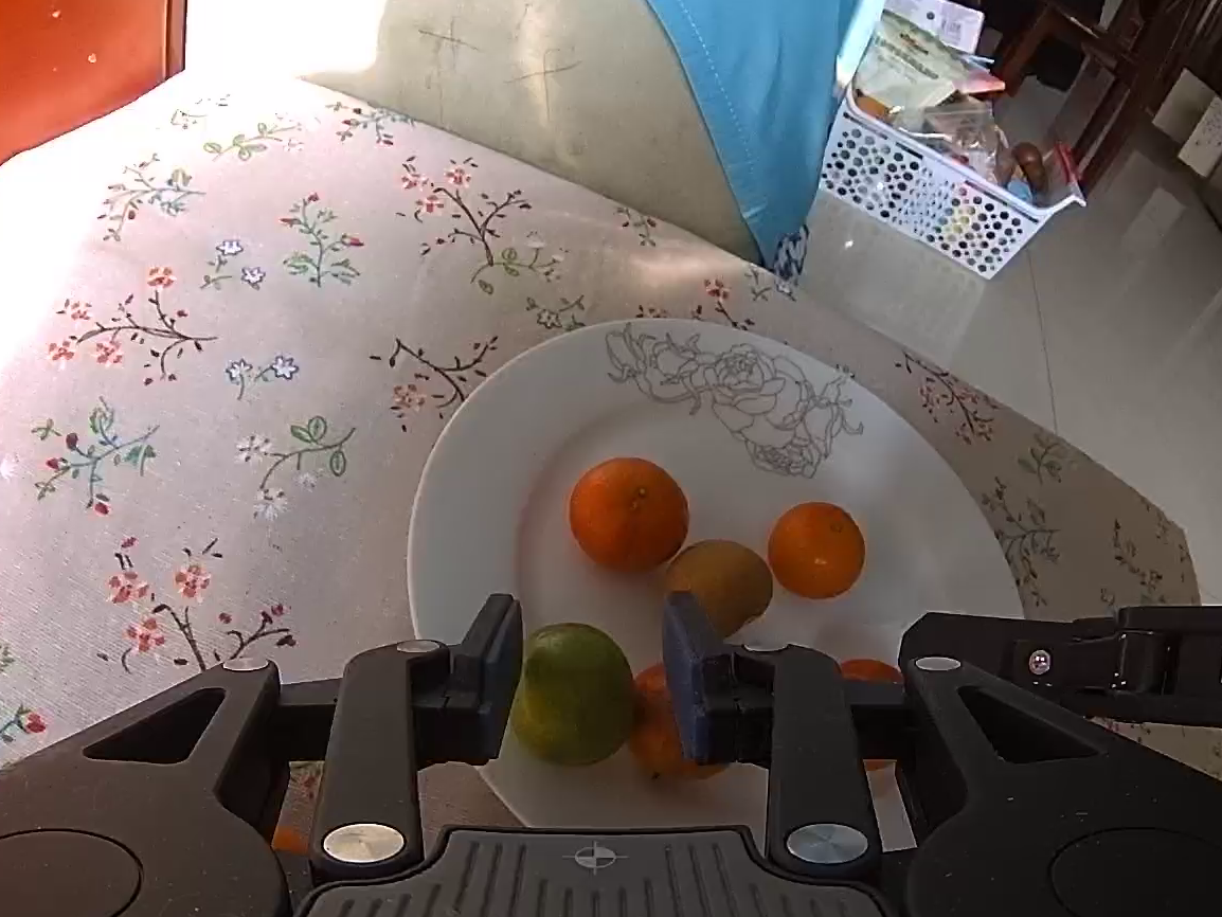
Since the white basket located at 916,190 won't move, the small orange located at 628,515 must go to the right in the image to meet it.
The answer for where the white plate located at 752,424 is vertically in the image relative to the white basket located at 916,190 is down.
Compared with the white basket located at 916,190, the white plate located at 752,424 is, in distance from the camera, closer.
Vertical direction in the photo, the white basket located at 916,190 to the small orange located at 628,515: down.
